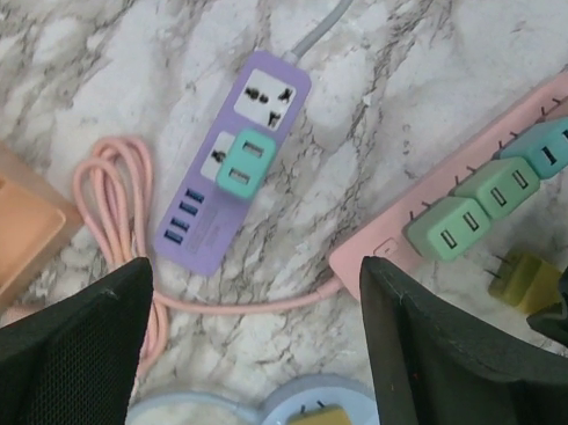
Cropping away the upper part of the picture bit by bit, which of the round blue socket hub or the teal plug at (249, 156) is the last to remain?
the round blue socket hub
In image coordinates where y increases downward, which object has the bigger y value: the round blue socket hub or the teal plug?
the round blue socket hub
